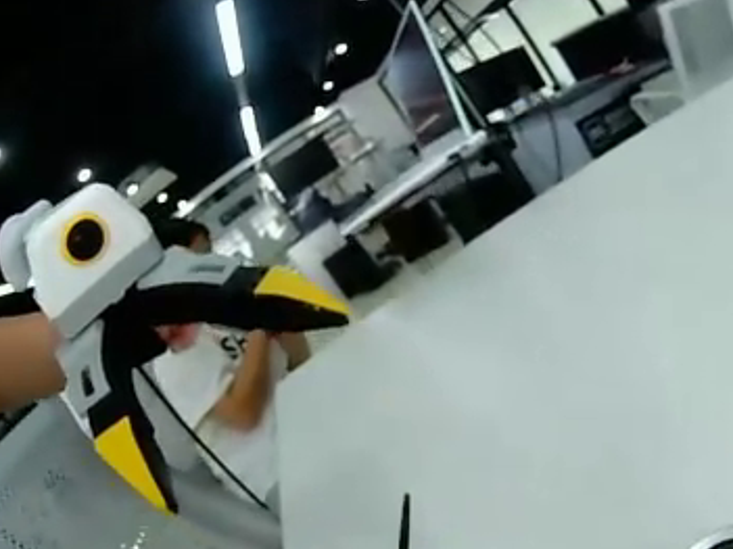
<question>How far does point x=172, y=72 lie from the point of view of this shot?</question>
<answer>2.805 m</answer>
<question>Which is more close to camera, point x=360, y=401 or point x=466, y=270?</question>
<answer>Point x=360, y=401</answer>
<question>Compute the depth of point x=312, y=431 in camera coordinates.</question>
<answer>0.361 m</answer>
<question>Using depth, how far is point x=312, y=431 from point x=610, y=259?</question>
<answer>0.289 m</answer>
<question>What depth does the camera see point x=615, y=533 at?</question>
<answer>0.125 m</answer>
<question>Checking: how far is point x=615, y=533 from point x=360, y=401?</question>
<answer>0.253 m</answer>
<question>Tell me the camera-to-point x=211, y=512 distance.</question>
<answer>0.263 m</answer>
